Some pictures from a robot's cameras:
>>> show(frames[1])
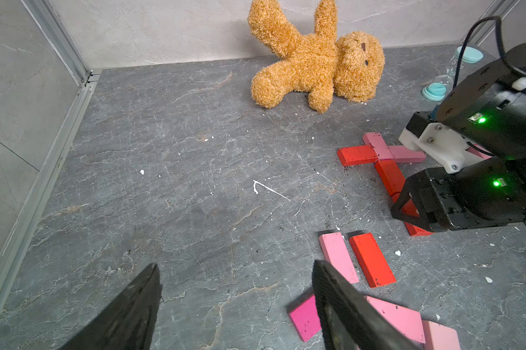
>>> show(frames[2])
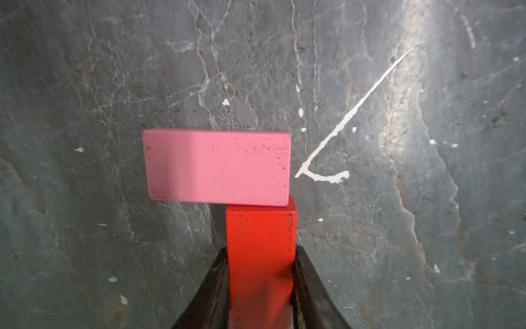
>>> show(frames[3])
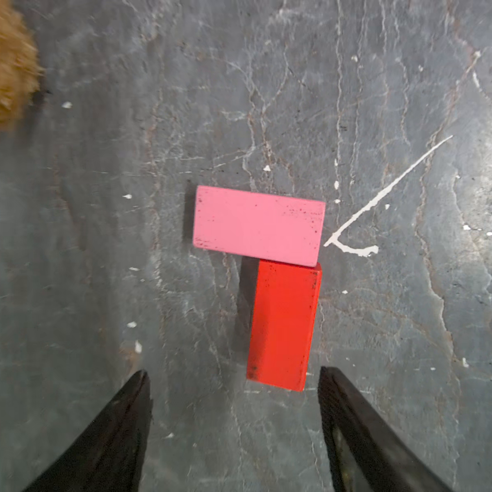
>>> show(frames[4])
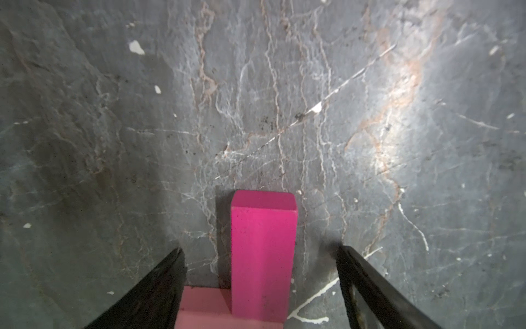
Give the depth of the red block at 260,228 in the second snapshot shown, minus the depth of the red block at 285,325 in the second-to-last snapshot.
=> -0.059m
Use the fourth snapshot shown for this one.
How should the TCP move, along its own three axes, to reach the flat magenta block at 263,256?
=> right by 0.000m, up by 0.014m and back by 0.008m
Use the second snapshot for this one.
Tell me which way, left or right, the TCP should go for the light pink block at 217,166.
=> left
